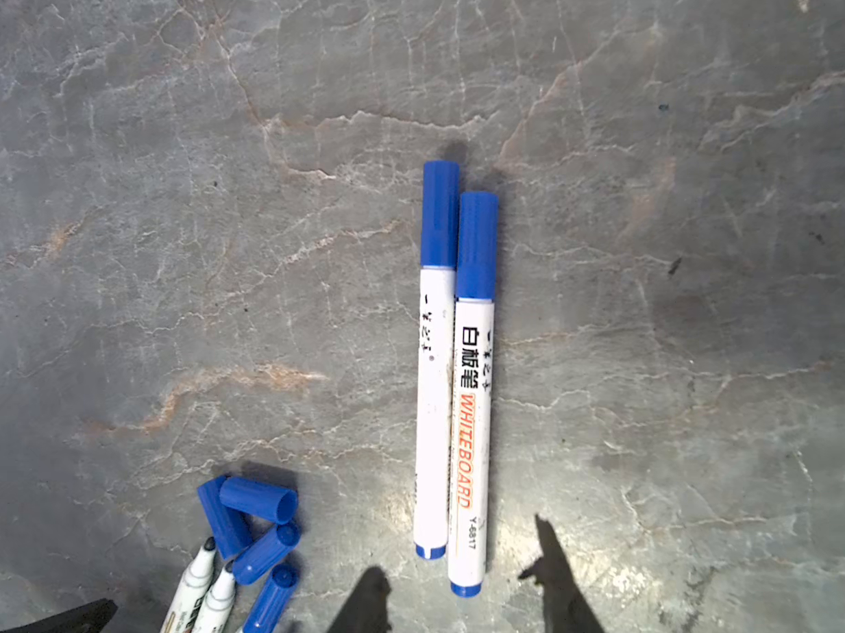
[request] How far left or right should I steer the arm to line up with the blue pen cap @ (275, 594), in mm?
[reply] It comes to 82 mm to the left.
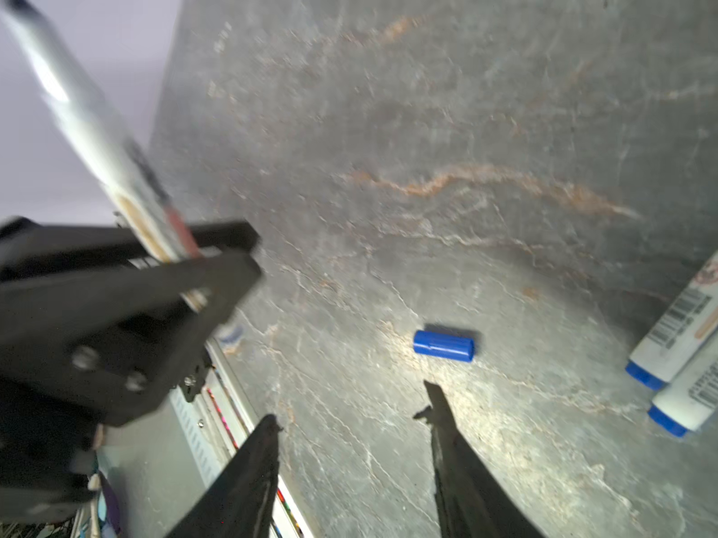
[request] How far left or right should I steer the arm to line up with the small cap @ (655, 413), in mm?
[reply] It comes to 126 mm to the right.
